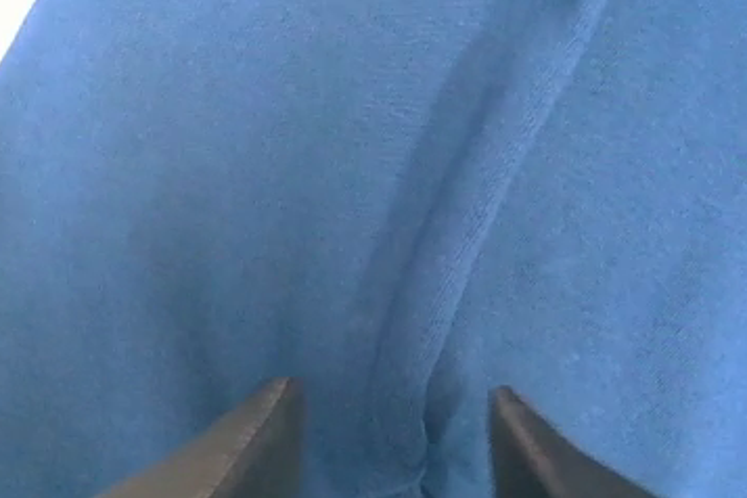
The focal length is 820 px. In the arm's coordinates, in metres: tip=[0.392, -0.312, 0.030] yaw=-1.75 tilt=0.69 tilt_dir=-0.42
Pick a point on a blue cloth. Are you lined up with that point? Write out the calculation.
Blue cloth: at (685, 105)
Where the gripper would land if lowered straight down: (378, 383)
Error right in the image ≈ 0.061 m
Error up in the image ≈ 0.053 m
Image right, in the arm's axes = (cos(yaw), sin(yaw)) = (cos(-1.75), sin(-1.75)) = (-0.178, -0.984)
Image up, in the arm's axes = (-sin(yaw), cos(yaw)) = (0.984, -0.178)
Move = error right × image right + error up × image up = 0.061 × (-0.178, -0.984) + 0.053 × (0.984, -0.178) = (0.041, -0.069) m
Goal = tip + move = (0.392, -0.312) + (0.041, -0.069) = (0.433, -0.381) m
Length of the move = √(0.041² + (-0.069)²) = 0.080 m
Lined up (within 0.02 m)? 0.080 ≥ 0.02, so no
